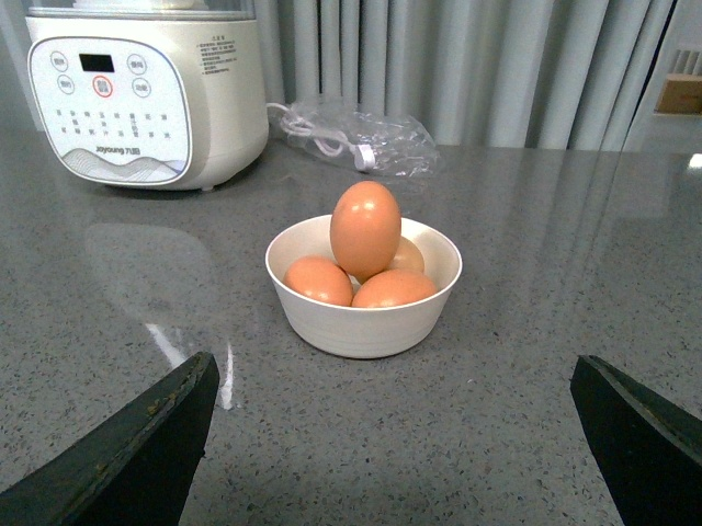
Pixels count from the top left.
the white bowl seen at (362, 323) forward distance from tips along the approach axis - 108 mm
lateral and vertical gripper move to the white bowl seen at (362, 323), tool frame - 3 mm left / 70 mm down
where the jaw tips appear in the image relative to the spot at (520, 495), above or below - above
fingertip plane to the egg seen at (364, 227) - 153 mm
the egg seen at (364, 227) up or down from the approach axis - down
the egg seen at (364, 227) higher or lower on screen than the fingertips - higher
